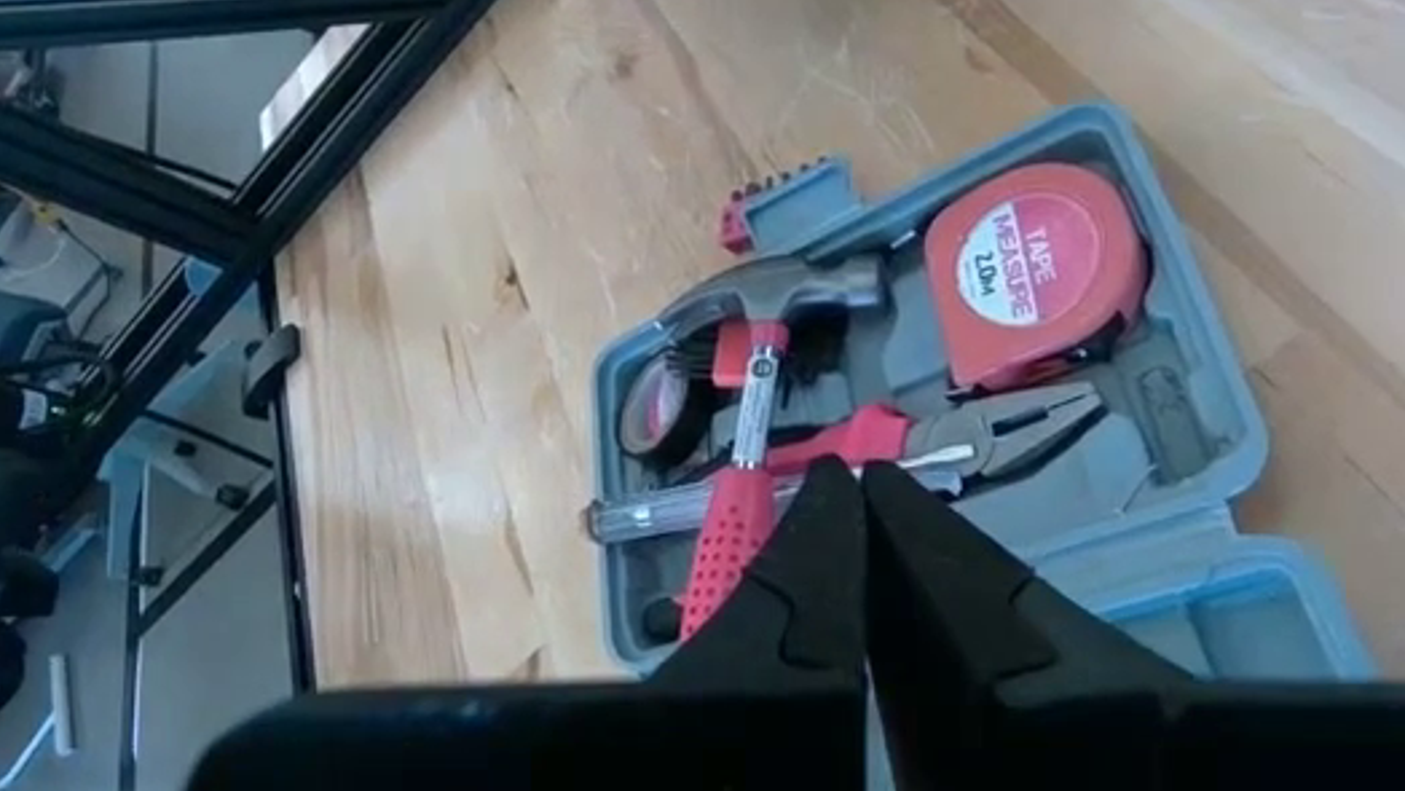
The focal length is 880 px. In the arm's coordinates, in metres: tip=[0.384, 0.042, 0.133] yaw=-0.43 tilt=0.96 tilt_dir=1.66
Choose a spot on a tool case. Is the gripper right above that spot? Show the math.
Tool case: at (1114, 518)
Going straight down, the gripper lands at: (1160, 646)
Offset right in the image ≈ 0.001 m
Offset up in the image ≈ 0.027 m
Image right, in the arm's axes = (cos(yaw), sin(yaw)) = (cos(-0.43), sin(-0.43)) = (0.909, -0.417)
Image up, in the arm's axes = (-sin(yaw), cos(yaw)) = (0.417, 0.909)
Move = offset right * image right + offset up * image up = 0.001 * (0.909, -0.417) + 0.027 * (0.417, 0.909) = (0.012, 0.024) m
New position = tip + move = (0.384, 0.042) + (0.012, 0.024) = (0.396, 0.066) m
Distance to move = sqrt(0.012^2 + 0.024^2) = 0.027 m
Lined up (within 0.02 m)? 0.027 >= 0.02, so no
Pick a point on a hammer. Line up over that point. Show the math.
Hammer: at (768, 290)
Going straight down, the gripper lands at: (1160, 646)
Offset right in the image ≈ -0.092 m
Offset up in the image ≈ 0.113 m
Image right, in the arm's axes = (cos(yaw), sin(yaw)) = (cos(-0.43), sin(-0.43)) = (0.909, -0.417)
Image up, in the arm's axes = (-sin(yaw), cos(yaw)) = (0.417, 0.909)
Move = offset right * image right + offset up * image up = -0.092 * (0.909, -0.417) + 0.113 * (0.417, 0.909) = (-0.037, 0.141) m
New position = tip + move = (0.384, 0.042) + (-0.037, 0.141) = (0.347, 0.183) m
Distance to move = sqrt((-0.037)^2 + 0.141^2) = 0.146 m
Lined up to begin with (within 0.02 m)? 0.146 >= 0.02, so no
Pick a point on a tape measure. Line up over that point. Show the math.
Tape measure: at (1036, 250)
Going straight down, the gripper lands at: (1160, 646)
Offset right in the image ≈ -0.008 m
Offset up in the image ≈ 0.103 m
Image right, in the arm's axes = (cos(yaw), sin(yaw)) = (cos(-0.43), sin(-0.43)) = (0.909, -0.417)
Image up, in the arm's axes = (-sin(yaw), cos(yaw)) = (0.417, 0.909)
Move = offset right * image right + offset up * image up = -0.008 * (0.909, -0.417) + 0.103 * (0.417, 0.909) = (0.036, 0.097) m
New position = tip + move = (0.384, 0.042) + (0.036, 0.097) = (0.420, 0.139) m
Distance to move = sqrt(0.036^2 + 0.097^2) = 0.103 m
Lined up to begin with (within 0.02 m)? 0.103 >= 0.02, so no
